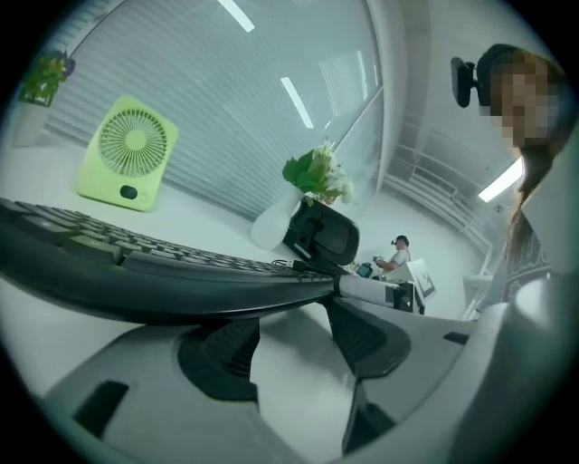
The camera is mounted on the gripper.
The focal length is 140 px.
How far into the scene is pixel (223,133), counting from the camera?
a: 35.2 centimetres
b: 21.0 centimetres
a: 35.2 centimetres
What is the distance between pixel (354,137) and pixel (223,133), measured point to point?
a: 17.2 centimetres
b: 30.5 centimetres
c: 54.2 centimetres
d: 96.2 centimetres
d: 96.2 centimetres
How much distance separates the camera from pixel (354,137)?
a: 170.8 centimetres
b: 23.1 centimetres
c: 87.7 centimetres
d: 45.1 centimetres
c: 87.7 centimetres
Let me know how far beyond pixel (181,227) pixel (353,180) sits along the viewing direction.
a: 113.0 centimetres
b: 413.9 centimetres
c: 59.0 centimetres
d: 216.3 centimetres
a: 113.0 centimetres
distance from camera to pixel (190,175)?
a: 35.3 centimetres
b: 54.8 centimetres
a: 35.3 centimetres
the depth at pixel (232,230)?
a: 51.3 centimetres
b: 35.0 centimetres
b: 35.0 centimetres
